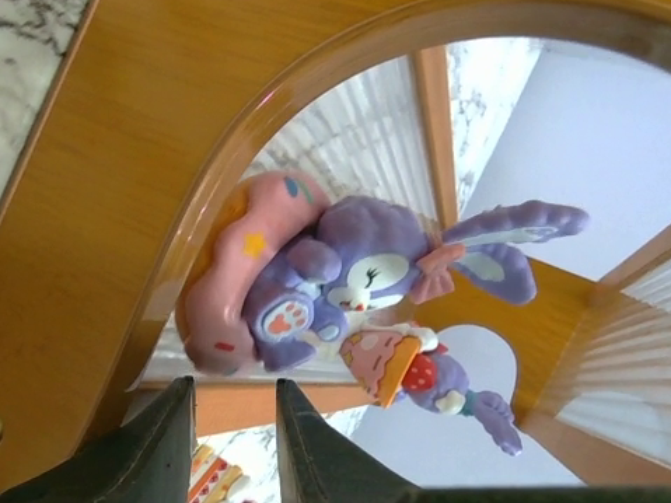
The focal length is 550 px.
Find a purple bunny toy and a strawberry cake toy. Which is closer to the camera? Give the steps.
Purple bunny toy: pixel (369, 255), depth ~ 13.7 cm
Strawberry cake toy: pixel (399, 360), depth ~ 28.5 cm
Comparison: 13.7 < 28.5
Closer: purple bunny toy
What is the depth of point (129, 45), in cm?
10.3
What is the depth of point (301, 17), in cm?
9.0
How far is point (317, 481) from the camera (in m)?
0.080
